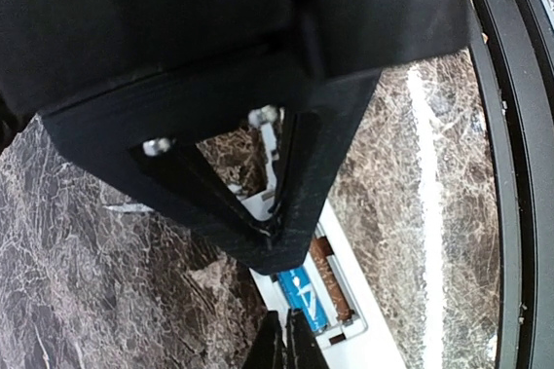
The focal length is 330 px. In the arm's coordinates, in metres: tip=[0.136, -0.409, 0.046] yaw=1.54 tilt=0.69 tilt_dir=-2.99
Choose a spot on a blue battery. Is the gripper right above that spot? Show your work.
Blue battery: at (301, 296)
Spot straight below the gripper: (297, 300)
Gap right in the image ≈ 0.003 m
Gap up in the image ≈ 0.006 m
Image right, in the arm's axes = (cos(yaw), sin(yaw)) = (cos(1.54), sin(1.54)) = (0.031, 1.000)
Image up, in the arm's axes = (-sin(yaw), cos(yaw)) = (-1.000, 0.031)
Move = gap right · image right + gap up · image up = 0.003 · (0.031, 1.000) + 0.006 · (-1.000, 0.031) = (-0.006, 0.003) m
Target = tip + move = (0.136, -0.409) + (-0.006, 0.003) = (0.130, -0.406) m
Length of the move = √((-0.006)² + 0.003²) = 0.007 m
Lined up (within 0.02 m)? 0.007 < 0.02, so yes
